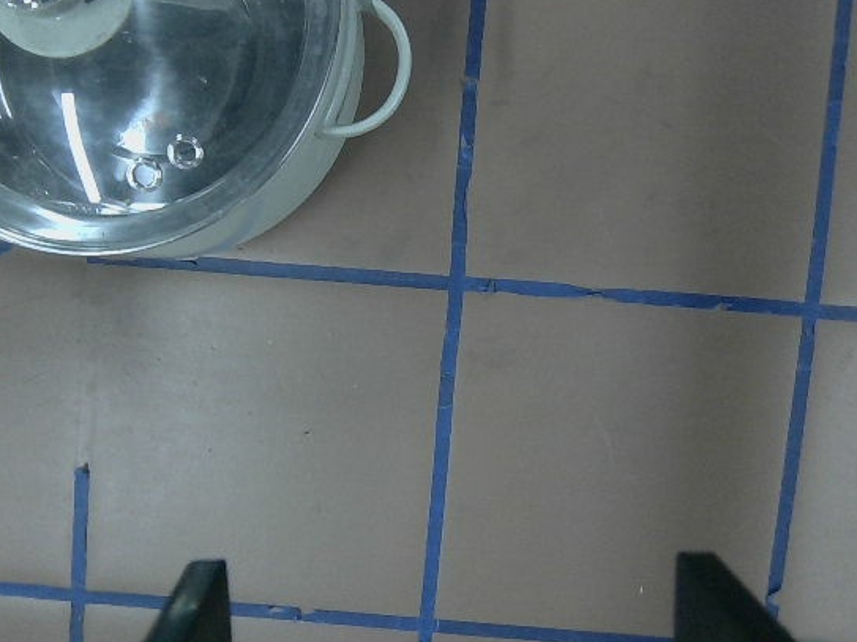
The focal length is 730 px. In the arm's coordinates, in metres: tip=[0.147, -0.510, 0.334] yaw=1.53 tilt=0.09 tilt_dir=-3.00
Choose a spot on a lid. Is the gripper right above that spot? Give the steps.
Lid: pixel (97, 87)
Spot straight below the gripper: (421, 382)
Offset right in the image ≈ -0.182 m
Offset up in the image ≈ 0.181 m
Image right, in the arm's axes = (cos(yaw), sin(yaw)) = (cos(1.53), sin(1.53)) = (0.041, 0.999)
Image up, in the arm's axes = (-sin(yaw), cos(yaw)) = (-0.999, 0.041)
Move = offset right × image right + offset up × image up = -0.182 × (0.041, 0.999) + 0.181 × (-0.999, 0.041) = (-0.188, -0.174) m
Goal = tip + move = (0.147, -0.510) + (-0.188, -0.174) = (-0.041, -0.684) m
Length of the move = √((-0.188)² + (-0.174)²) = 0.256 m
Lined up (within 0.02 m)? 0.256 ≥ 0.02, so no
